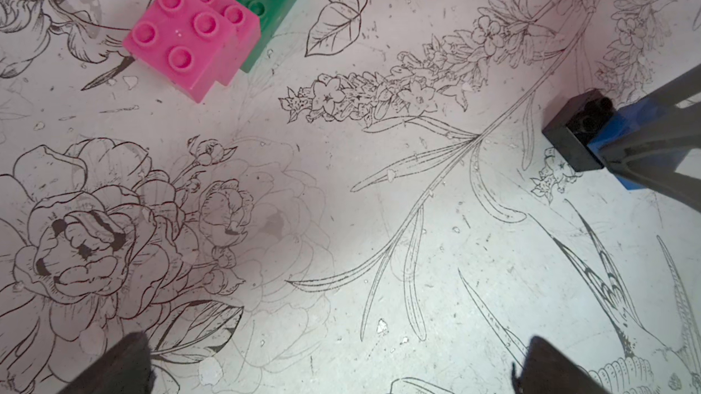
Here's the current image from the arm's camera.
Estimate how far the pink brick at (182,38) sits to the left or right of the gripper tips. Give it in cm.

That's 6.1 cm left.

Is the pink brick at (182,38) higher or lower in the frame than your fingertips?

The pink brick at (182,38) is higher in the frame.

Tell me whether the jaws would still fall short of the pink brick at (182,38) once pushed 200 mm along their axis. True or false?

False.

